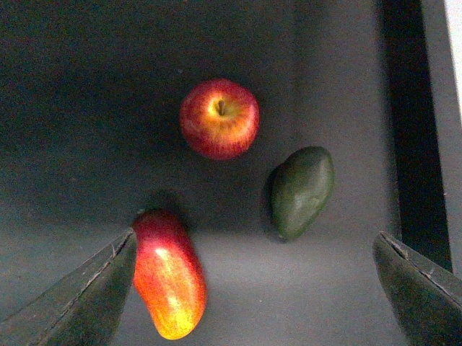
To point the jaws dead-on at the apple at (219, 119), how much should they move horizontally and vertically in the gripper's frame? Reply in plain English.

It's 2.0 centimeters to the left and 2.2 centimeters down.

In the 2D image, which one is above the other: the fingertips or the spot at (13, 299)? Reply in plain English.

The fingertips appear above the spot at (13, 299) in the 2D image.

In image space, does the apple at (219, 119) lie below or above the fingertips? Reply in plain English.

The apple at (219, 119) appears above the fingertips in the 2D image.

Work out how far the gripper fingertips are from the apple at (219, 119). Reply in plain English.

Estimated at 19.5 centimeters.

